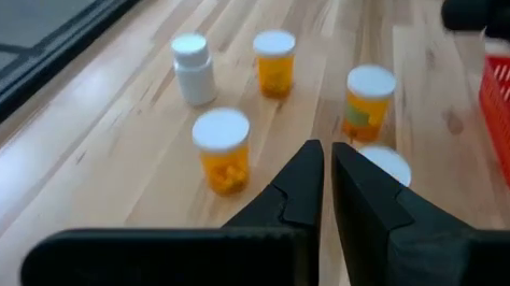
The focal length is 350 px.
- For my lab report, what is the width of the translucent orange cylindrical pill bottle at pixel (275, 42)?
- Maybe 39 mm.
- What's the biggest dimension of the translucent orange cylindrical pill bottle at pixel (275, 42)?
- I'd guess 77 mm.
